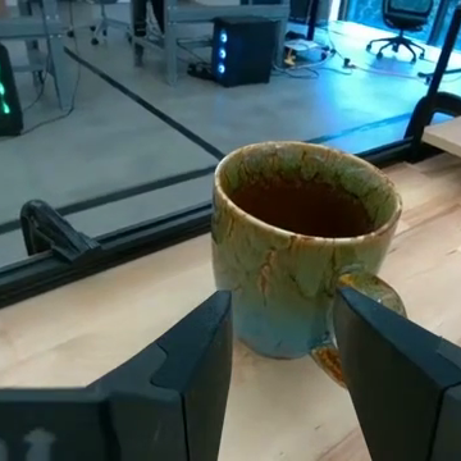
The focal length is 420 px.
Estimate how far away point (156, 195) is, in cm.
190.1
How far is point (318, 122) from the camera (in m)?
2.82
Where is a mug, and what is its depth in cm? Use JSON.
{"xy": [306, 202], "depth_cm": 26.6}
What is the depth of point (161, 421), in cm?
4.8
